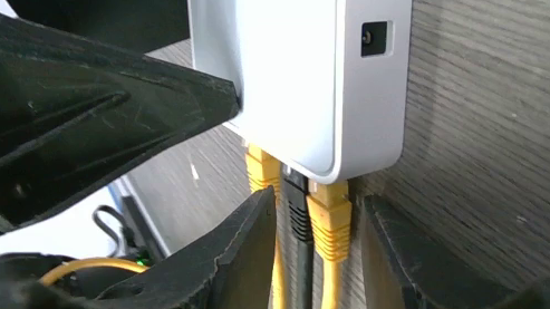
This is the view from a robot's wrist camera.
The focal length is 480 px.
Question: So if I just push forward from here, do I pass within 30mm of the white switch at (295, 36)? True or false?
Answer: false

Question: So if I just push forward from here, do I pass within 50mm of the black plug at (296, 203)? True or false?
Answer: true

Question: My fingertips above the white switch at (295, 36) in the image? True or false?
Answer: false

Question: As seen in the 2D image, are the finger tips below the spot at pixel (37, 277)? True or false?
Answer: false

